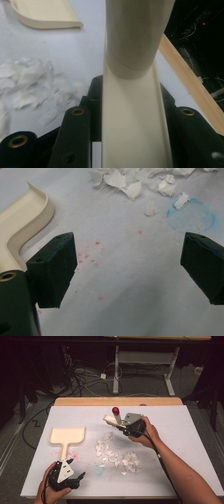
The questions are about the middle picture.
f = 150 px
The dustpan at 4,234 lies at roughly 21.1 cm from the camera.
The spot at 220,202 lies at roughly 14.8 cm from the camera.
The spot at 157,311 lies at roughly 11.2 cm from the camera.
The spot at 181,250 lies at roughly 13.2 cm from the camera.
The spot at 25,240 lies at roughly 18.7 cm from the camera.
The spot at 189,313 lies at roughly 10.6 cm from the camera.
